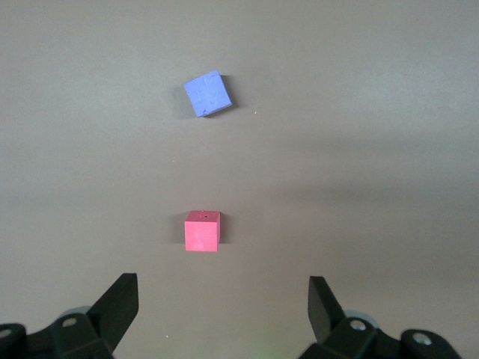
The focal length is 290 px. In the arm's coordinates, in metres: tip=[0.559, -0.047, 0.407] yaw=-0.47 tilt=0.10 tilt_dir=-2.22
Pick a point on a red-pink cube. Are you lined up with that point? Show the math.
Red-pink cube: pixel (202, 224)
Going straight down, the gripper lands at: (240, 175)
Gap right in the image ~ -0.069 m
Gap up in the image ~ -0.079 m
Image right, in the arm's axes = (cos(yaw), sin(yaw)) = (cos(-0.47), sin(-0.47)) = (0.892, -0.453)
Image up, in the arm's axes = (-sin(yaw), cos(yaw)) = (0.453, 0.892)
Move = gap right * image right + gap up * image up = -0.069 * (0.892, -0.453) + (-0.079) * (0.453, 0.892) = (-0.097, -0.039) m
New position = tip + move = (0.559, -0.047) + (-0.097, -0.039) = (0.462, -0.086) m
Length of the move = sqrt((-0.097)**2 + (-0.039)**2) = 0.105 m
Lined up (within 0.02 m)? 0.105 >= 0.02, so no
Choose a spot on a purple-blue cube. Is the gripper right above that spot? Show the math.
Purple-blue cube: pixel (206, 93)
Going straight down, the gripper lands at: (240, 175)
Gap right in the image ~ -0.050 m
Gap up in the image ~ 0.150 m
Image right, in the arm's axes = (cos(yaw), sin(yaw)) = (cos(-0.47), sin(-0.47)) = (0.892, -0.453)
Image up, in the arm's axes = (-sin(yaw), cos(yaw)) = (0.453, 0.892)
Move = gap right * image right + gap up * image up = -0.050 * (0.892, -0.453) + 0.150 * (0.453, 0.892) = (0.023, 0.156) m
New position = tip + move = (0.559, -0.047) + (0.023, 0.156) = (0.582, 0.109) m
Length of the move = sqrt(0.023**2 + 0.156**2) = 0.158 m
Lined up (within 0.02 m)? 0.158 >= 0.02, so no
